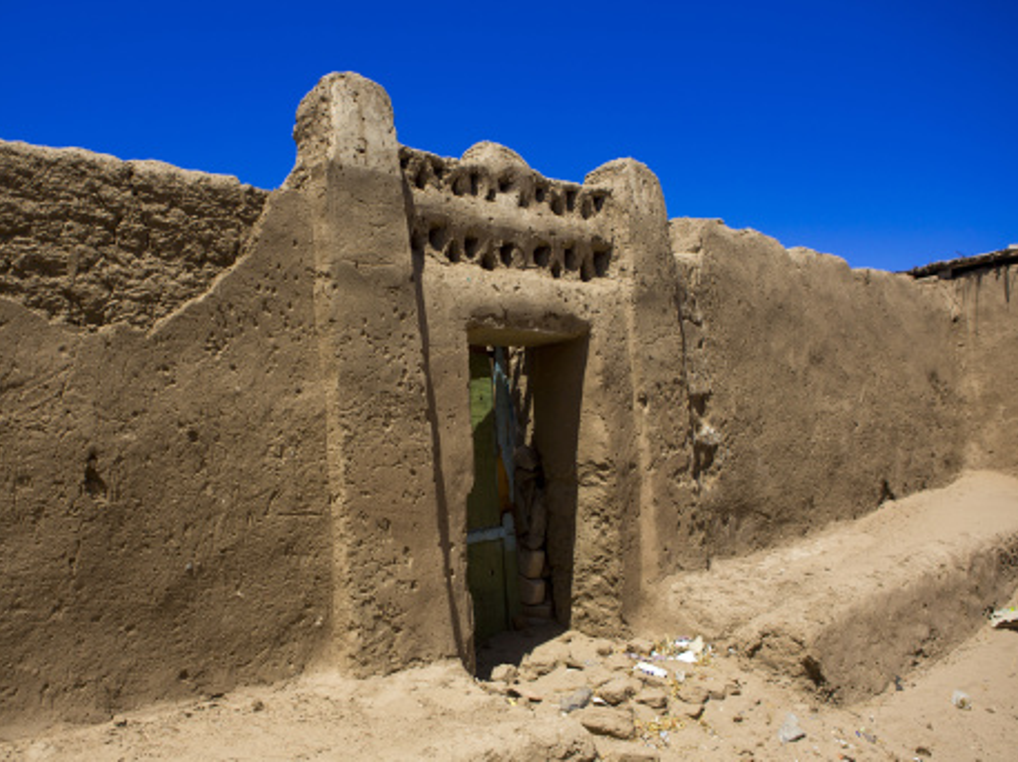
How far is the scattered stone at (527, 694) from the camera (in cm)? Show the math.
Edge pixels: (506, 687), (543, 700)
Actual span ~ 20.3 cm
Span in the image = sqrt((543 - 506)**2 + (700 - 687)**2) = 39 px
Focal length ~ 870 px
Depth = focal length * actual span / span in the image = 870 * 20.3 / 39 = 452.8 cm
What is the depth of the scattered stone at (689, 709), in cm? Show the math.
Edge pixels: (669, 707), (703, 711)
Actual span ~ 17.7 cm
Span in the image = sqrt((703 - 669)**2 + (711 - 707)**2) = 34 px
Depth = focal length * actual span / span in the image = 870 * 17.7 / 34 = 452.9 cm
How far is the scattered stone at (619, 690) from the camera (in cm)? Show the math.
Edge pixels: (600, 699), (635, 681)
Actual span ~ 20.3 cm
Span in the image = sqrt((635 - 600)**2 + (699 - 681)**2) = 39 px
Depth = focal length * actual span / span in the image = 870 * 20.3 / 39 = 452.8 cm
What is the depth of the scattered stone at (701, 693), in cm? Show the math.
Edge pixels: (677, 691), (726, 695)
Actual span ~ 25.9 cm
Span in the image = sqrt((726 - 677)**2 + (695 - 691)**2) = 49 px
Depth = focal length * actual span / span in the image = 870 * 25.9 / 49 = 459.9 cm
